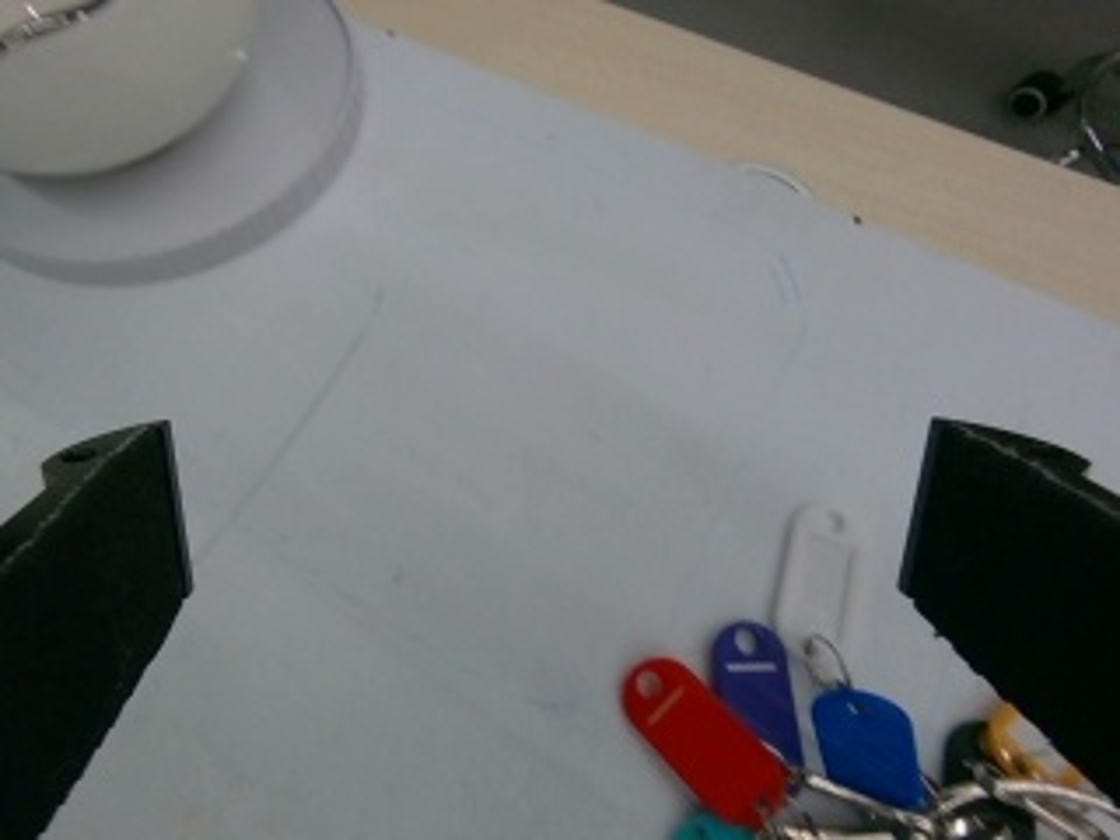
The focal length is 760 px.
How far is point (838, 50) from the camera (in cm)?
116.8
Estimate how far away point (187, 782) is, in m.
0.207
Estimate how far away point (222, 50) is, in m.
0.244
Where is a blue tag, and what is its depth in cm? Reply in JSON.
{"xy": [866, 733], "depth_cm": 17.9}
